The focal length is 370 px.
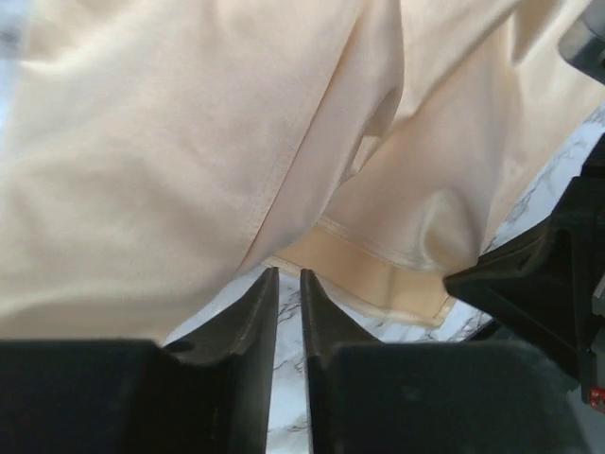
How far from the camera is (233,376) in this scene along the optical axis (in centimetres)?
6.3

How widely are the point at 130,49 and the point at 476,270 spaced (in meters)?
0.196

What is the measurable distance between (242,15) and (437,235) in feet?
0.478

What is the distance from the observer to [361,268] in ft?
0.724

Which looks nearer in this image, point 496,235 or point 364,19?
point 364,19

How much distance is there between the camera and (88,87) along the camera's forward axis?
15.4 centimetres

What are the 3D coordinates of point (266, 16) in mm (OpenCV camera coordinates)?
(-18, -98, 167)

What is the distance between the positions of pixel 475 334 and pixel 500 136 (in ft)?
0.514

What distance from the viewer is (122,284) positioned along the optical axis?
0.171m

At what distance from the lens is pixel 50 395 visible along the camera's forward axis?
0.031 metres

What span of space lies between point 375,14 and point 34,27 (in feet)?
0.480

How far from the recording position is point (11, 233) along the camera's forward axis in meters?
0.156

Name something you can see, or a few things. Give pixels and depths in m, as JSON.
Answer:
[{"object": "napkin", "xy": [180, 161], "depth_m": 0.171}]

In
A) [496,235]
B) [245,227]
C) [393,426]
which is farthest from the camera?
[496,235]

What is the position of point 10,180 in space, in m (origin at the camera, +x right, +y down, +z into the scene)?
(-0.123, -0.021, 0.152)

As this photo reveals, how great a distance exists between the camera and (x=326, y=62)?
17.8cm

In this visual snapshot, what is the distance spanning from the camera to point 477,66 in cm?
20.7

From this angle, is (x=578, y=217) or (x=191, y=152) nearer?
(x=578, y=217)
